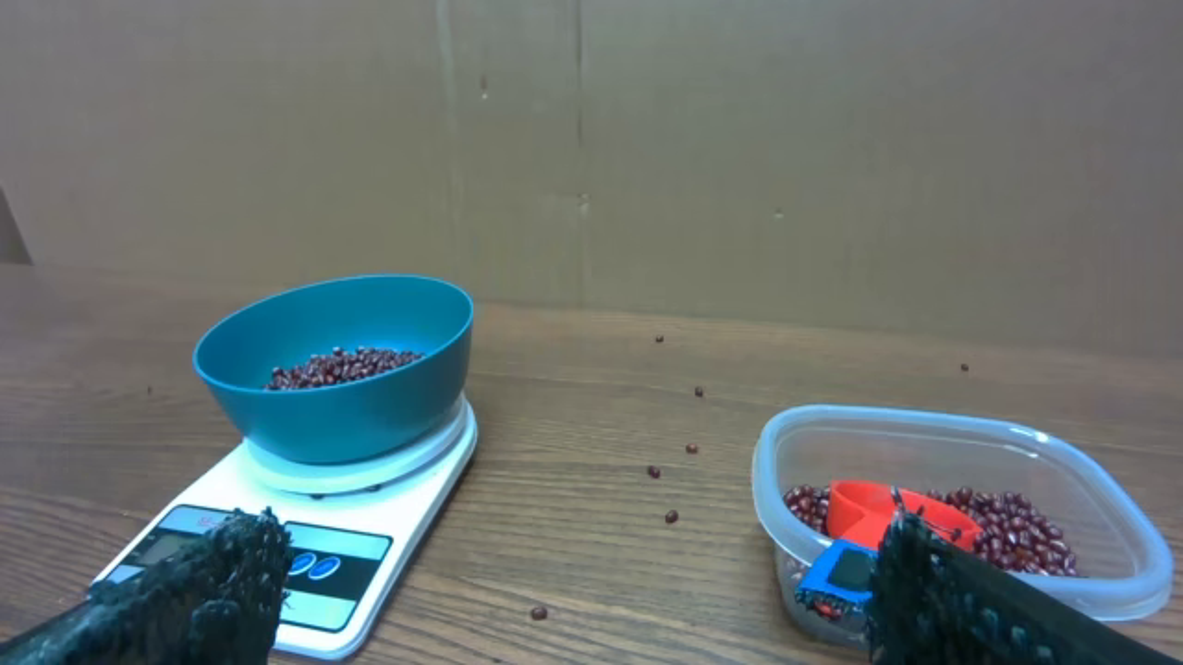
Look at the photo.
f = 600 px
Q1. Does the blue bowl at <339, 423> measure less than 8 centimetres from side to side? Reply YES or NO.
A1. NO

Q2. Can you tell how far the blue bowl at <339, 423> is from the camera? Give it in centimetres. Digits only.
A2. 32

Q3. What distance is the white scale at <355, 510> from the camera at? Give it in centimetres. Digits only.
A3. 34

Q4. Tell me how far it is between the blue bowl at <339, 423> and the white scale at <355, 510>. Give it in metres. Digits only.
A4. 0.06

